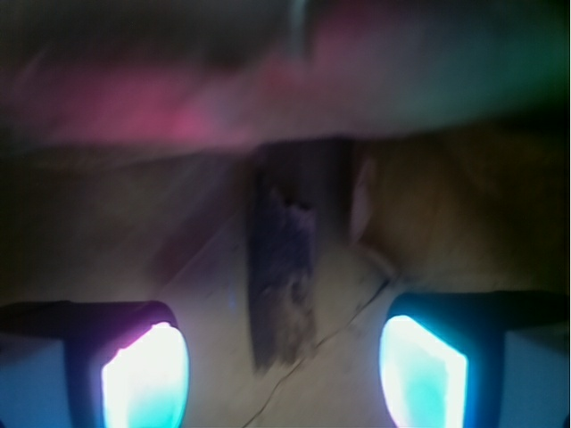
**Does pixel <520, 246> appear deeper in the image than pixel <26, 122>? Answer in JSON.**
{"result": true}

**how far between pixel <95, 200> and pixel <268, 316>
[cm] Answer in JSON.**
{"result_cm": 7.4}

**Does pixel <268, 316> lie beyond 4.8 centimeters of the camera? Answer in JSON.**
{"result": true}

**distance from camera to pixel <95, 200>, in cm? Answer in JSON.**
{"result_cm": 9.9}

